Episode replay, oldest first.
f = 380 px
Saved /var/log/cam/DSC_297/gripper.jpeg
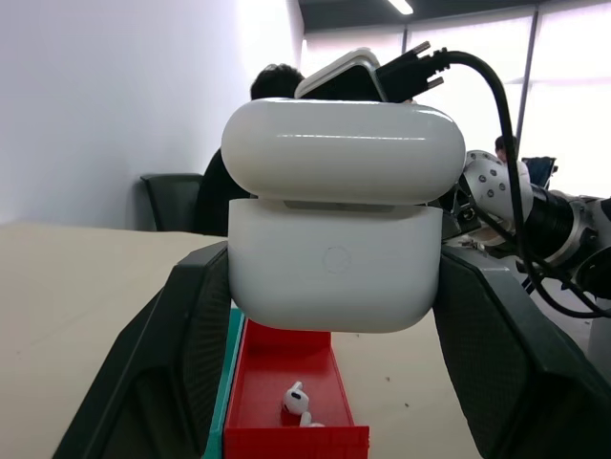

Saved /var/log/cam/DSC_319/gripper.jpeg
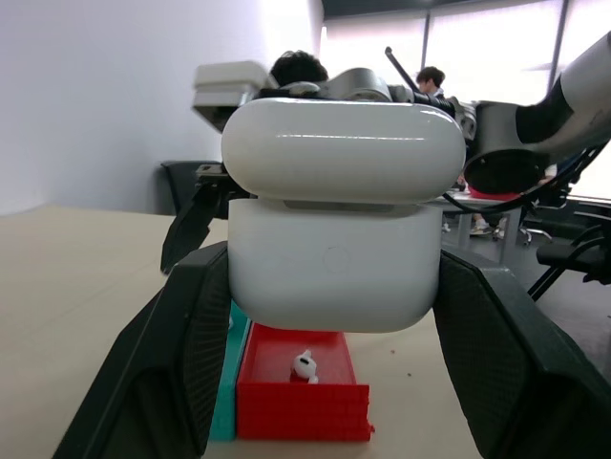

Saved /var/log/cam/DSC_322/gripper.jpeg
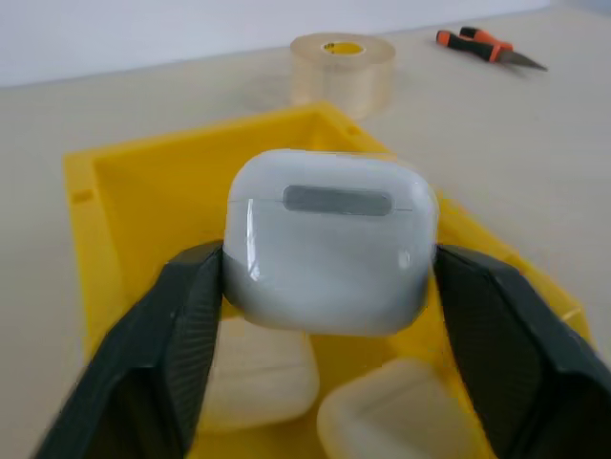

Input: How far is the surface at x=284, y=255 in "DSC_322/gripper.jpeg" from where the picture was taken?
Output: 9.0 centimeters.
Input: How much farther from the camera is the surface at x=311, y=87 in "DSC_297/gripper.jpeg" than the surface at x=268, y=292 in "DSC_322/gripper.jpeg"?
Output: 10.8 centimeters.
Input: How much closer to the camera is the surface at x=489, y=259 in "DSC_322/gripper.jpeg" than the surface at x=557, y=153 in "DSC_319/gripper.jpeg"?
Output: 21.7 centimeters.
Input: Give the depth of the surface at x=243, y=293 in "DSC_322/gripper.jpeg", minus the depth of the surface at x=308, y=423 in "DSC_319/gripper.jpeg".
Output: -14.2 centimeters.
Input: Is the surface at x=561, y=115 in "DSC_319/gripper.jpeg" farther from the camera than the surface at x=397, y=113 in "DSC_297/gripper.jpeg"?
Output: Yes.
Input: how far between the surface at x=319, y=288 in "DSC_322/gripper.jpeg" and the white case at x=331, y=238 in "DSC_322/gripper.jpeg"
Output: 1.2 centimeters.
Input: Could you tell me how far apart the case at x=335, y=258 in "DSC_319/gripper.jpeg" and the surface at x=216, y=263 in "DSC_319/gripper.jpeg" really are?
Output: 2.6 centimeters.
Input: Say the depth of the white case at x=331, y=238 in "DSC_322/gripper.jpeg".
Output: 8.9 centimeters.
